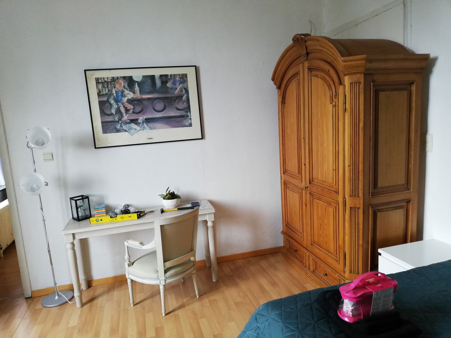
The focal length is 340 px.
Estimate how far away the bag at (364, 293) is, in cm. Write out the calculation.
Edges: (339, 304), (397, 285)
Real span ≈ 27.8 cm
Span in the image = √((397 − 339)² + (304 − 285)²) = 61 px
Distance = focal length × real span ÷ span in the image = 340 × 27.8 ÷ 61 = 155.0 cm
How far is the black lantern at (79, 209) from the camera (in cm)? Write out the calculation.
Edges: (79, 195), (82, 220)
Real span ≈ 22.9 cm
Span in the image = √((82 − 79)² + (220 − 195)²) = 25 px
Distance = focal length × real span ÷ span in the image = 340 × 22.9 ÷ 25 = 311.4 cm
